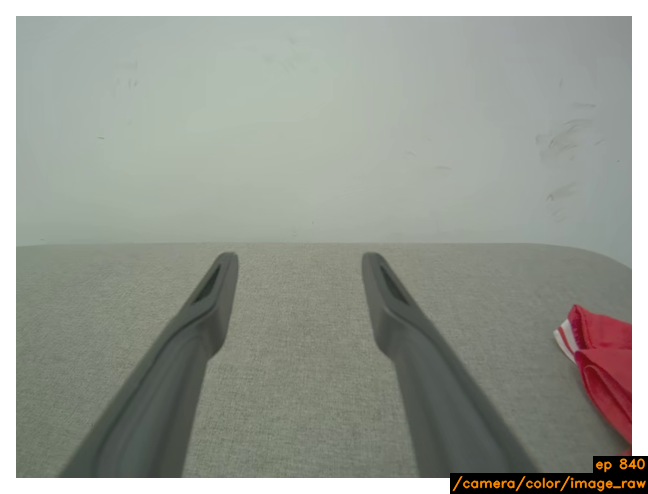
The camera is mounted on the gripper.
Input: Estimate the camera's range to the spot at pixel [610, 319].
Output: 26.4 centimetres
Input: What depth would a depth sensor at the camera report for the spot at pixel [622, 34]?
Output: 45.3 centimetres
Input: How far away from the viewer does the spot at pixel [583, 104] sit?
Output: 50.0 centimetres
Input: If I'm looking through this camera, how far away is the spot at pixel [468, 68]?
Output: 48.9 centimetres
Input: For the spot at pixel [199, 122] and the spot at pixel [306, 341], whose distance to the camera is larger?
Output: The spot at pixel [199, 122]
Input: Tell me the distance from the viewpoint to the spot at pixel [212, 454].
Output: 19.2 centimetres
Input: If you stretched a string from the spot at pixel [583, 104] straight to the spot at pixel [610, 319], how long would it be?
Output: 40.4 centimetres
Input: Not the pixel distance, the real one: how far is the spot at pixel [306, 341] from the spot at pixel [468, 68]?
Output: 47.6 centimetres
